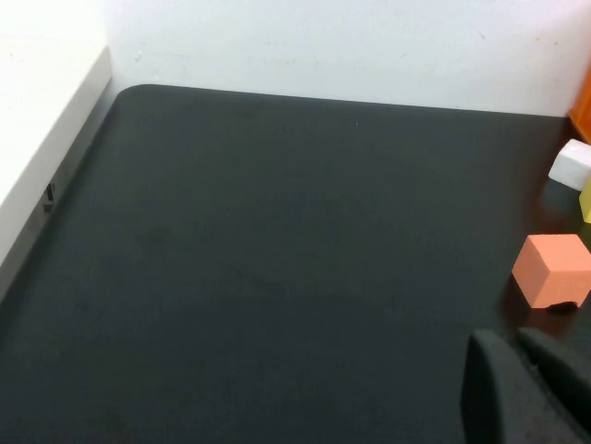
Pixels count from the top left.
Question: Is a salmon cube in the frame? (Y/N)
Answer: Y.

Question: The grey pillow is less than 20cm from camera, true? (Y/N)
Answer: I can't answer that: there isn't a grey pillow in the photo.

